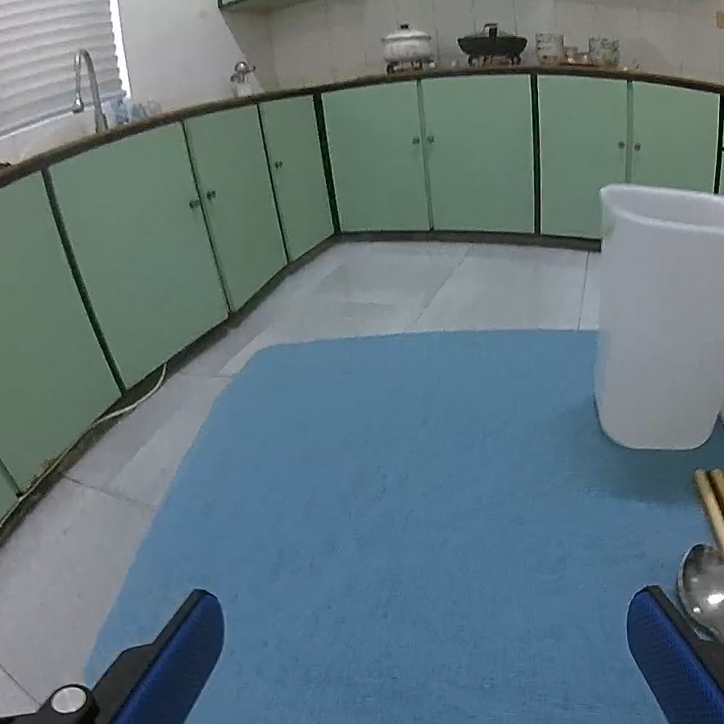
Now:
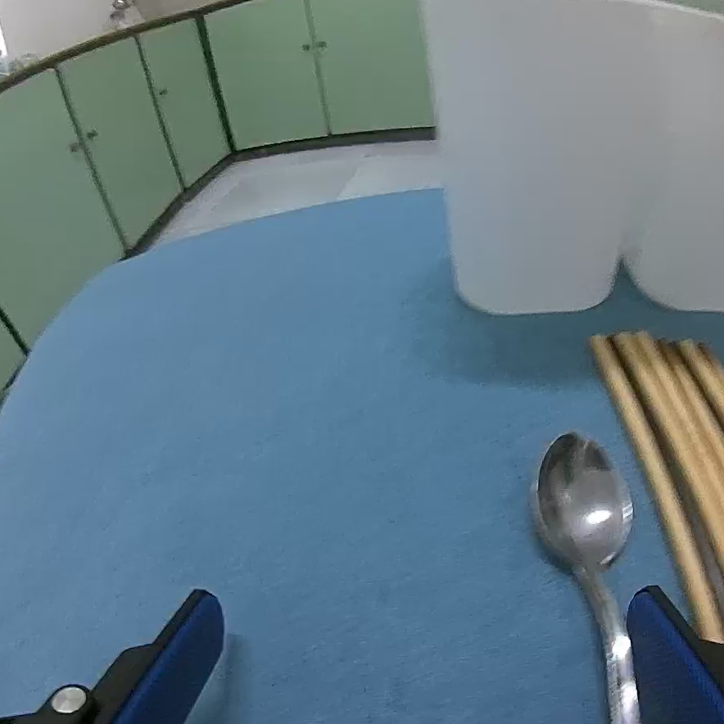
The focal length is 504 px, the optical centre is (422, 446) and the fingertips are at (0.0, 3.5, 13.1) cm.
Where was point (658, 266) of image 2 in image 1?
out of view
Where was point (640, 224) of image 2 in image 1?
out of view
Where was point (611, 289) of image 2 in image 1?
[711, 434]
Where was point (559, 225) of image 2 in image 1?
[676, 381]
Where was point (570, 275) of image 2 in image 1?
[684, 423]
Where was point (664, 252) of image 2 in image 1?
out of view
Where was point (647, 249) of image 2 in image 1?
out of view
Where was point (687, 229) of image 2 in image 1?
out of view
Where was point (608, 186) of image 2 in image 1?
[712, 356]
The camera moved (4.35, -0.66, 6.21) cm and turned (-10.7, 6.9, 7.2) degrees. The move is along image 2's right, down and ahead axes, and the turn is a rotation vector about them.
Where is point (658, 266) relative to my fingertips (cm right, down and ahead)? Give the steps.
In image 1: out of view, so can't triangulate
Estimated depth ≈ 17.2 cm
Right of the camera ≈ 9.2 cm
Down from the camera ≈ -7.0 cm
From the fingertips = (right, down, depth) − fingertips = (9.2, -7.0, 17.2) − (0.0, 3.5, 13.1) = (9.2, -10.5, 4.1) cm
Between the fingers? no
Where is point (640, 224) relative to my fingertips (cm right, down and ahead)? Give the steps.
In image 1: out of view, so can't triangulate
Estimated depth ≈ 16.2 cm
Right of the camera ≈ 8.1 cm
Down from the camera ≈ -8.3 cm
From the fingertips = (right, down, depth) − fingertips = (8.1, -8.3, 16.2) − (0.0, 3.5, 13.1) = (8.1, -11.8, 3.1) cm
Between the fingers? no
